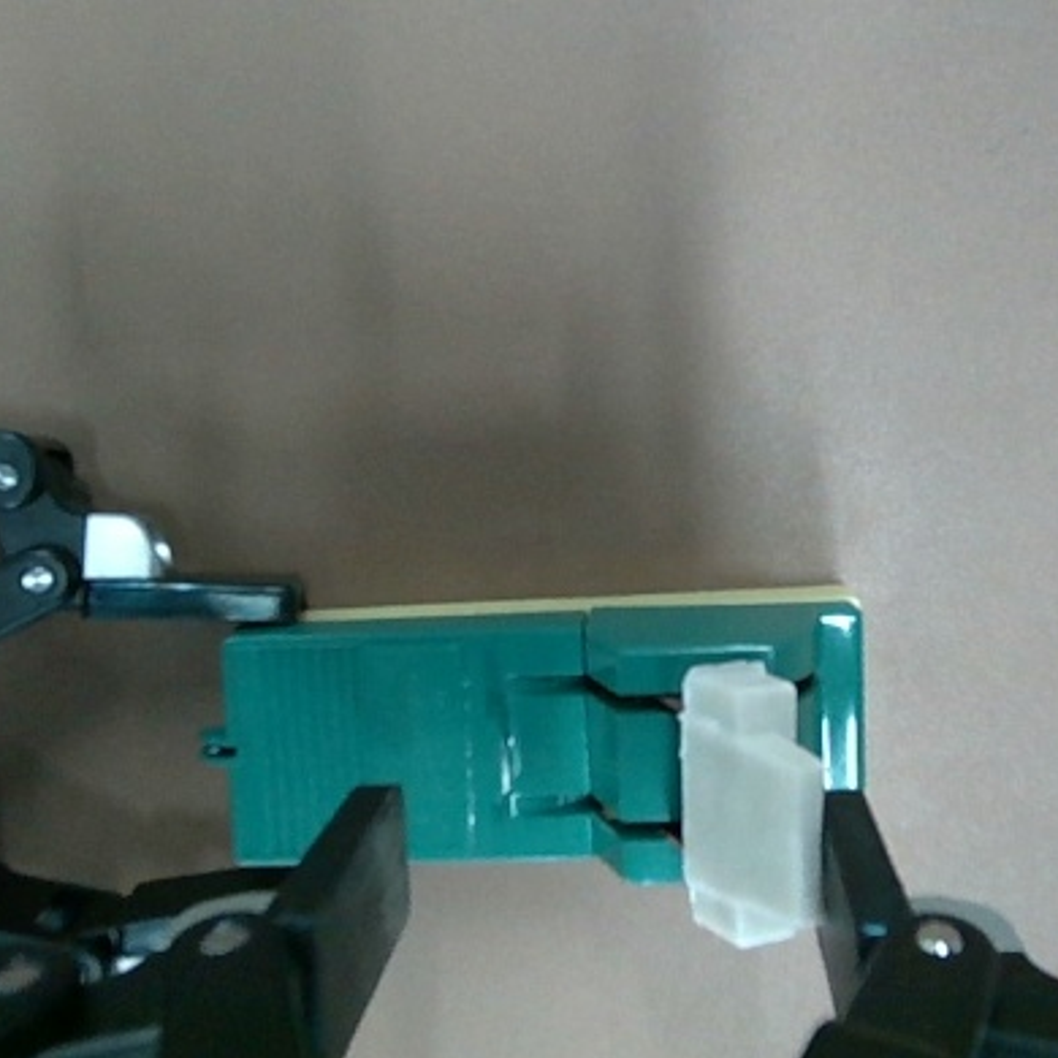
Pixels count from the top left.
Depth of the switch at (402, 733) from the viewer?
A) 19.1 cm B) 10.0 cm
A
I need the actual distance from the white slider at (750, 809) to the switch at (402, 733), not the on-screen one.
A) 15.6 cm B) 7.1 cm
B
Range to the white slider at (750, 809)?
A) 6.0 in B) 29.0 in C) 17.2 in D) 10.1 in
A
